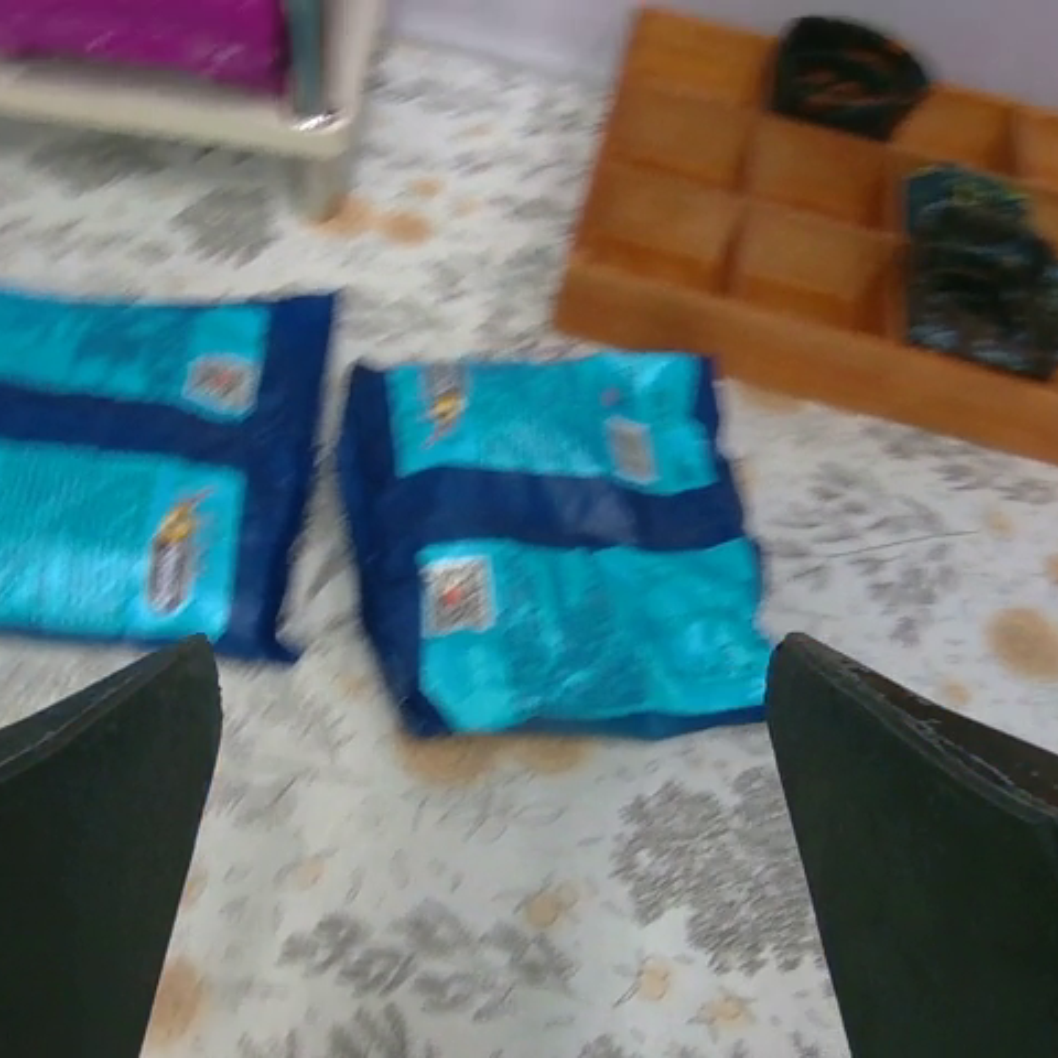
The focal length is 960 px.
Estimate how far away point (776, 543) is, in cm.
46.3
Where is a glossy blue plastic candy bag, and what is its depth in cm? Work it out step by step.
Pixel: (554, 549)
Edges: (358, 560), (748, 538)
Size in pixels = √((748 − 358)² + (560 − 538)²) = 391 px
Actual size ≈ 16.7 cm
Depth = focal length × actual size / size in pixels = 960 × 16.7 / 391 = 41.0 cm
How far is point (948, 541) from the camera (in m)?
0.477
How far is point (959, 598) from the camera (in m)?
0.459
